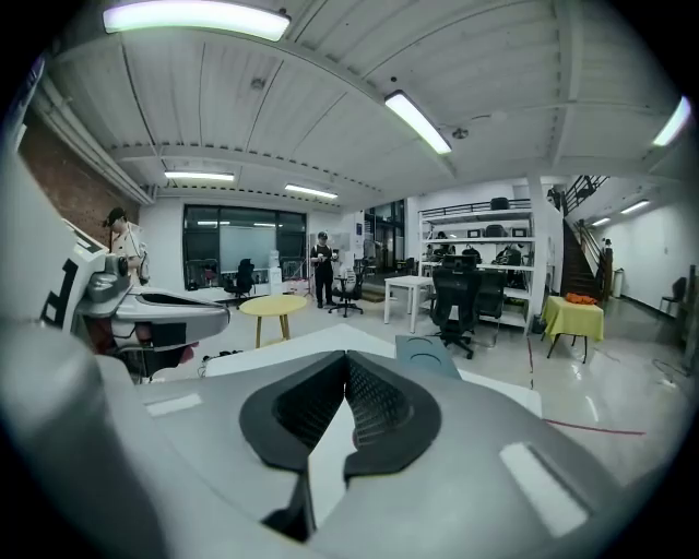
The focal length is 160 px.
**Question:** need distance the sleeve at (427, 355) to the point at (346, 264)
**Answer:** 5.08 meters

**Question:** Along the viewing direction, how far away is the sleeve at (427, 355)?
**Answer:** 0.40 meters

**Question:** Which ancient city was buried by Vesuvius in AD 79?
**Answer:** Pompeii was buried when Vesuvius erupted in AD 79.

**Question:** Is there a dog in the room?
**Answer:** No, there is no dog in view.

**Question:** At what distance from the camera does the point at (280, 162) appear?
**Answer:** 2.48 meters

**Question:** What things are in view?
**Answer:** Gripper, tables, office chairs, shelves, people, ceiling lights, stairs, windows

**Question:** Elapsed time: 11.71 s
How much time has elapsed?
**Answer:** The elapsed time is 11.71 s.

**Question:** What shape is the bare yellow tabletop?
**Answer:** The bare yellow tabletop is round.

